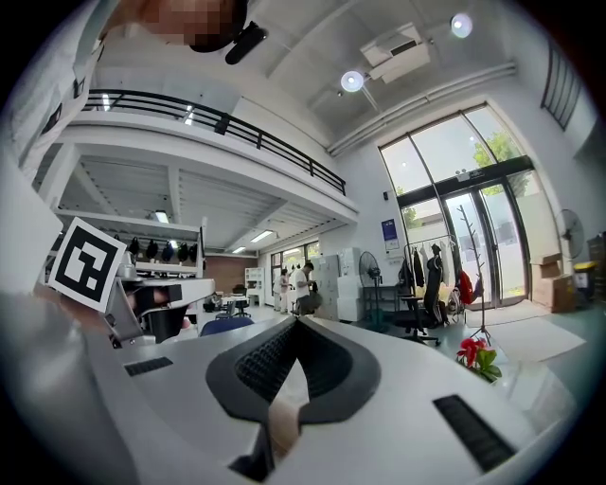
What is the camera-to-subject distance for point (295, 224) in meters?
4.423

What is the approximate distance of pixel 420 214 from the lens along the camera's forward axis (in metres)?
2.654

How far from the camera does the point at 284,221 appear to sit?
13.396ft

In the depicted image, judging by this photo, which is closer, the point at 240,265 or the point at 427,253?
the point at 427,253

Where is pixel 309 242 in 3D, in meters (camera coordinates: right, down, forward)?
(0.422, -0.180, 5.215)

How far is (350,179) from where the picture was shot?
3.886 meters

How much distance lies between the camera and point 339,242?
3.997 m

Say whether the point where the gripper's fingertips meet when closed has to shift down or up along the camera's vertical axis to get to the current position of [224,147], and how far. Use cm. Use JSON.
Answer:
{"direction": "up", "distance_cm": 134.0}

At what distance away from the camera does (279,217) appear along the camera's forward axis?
377.8 centimetres

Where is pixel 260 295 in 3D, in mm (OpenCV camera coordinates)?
(-1765, 2314, 6580)

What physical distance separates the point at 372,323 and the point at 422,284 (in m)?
1.270

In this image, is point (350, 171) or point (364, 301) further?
point (350, 171)

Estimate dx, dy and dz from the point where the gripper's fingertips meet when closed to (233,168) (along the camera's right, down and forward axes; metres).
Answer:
(-0.829, -1.082, 1.530)

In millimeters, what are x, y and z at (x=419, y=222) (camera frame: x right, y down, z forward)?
(2798, -569, 2664)

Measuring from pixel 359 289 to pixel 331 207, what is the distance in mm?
1916

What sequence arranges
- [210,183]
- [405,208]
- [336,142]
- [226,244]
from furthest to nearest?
1. [226,244]
2. [336,142]
3. [405,208]
4. [210,183]

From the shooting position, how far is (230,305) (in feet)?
11.022

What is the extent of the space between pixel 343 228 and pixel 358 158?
2224mm

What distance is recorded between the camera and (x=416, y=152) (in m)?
2.670

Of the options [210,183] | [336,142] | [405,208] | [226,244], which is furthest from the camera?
[226,244]

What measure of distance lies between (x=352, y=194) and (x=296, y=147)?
6.542 feet

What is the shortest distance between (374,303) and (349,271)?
0.952 metres

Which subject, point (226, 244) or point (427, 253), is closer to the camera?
point (427, 253)

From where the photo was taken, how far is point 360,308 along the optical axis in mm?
2958

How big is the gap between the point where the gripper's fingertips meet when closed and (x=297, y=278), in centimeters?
317.4

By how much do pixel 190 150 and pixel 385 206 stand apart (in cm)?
390.1

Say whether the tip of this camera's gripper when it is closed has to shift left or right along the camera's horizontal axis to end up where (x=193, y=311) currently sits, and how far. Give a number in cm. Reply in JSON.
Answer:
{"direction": "left", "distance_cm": 102.2}
